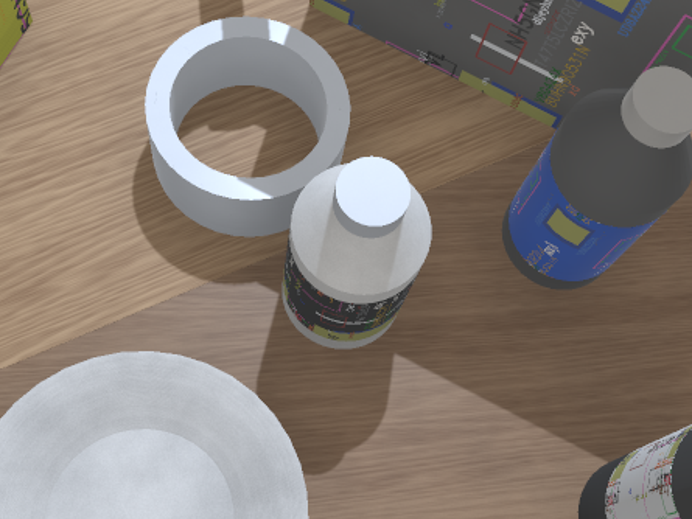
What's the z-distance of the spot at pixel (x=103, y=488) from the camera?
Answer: ~19.0 inches.
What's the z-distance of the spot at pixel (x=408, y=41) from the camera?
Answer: ~22.5 inches.
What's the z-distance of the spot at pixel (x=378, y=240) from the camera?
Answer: ~16.7 inches.
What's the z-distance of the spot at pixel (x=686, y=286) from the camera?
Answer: ~21.8 inches.
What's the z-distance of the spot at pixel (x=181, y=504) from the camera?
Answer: ~19.1 inches.
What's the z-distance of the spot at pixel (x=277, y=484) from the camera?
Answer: ~18.9 inches.
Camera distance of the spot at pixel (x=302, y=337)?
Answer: ~20.6 inches.
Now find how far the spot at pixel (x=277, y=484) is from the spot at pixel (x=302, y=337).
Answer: ~3.1 inches.
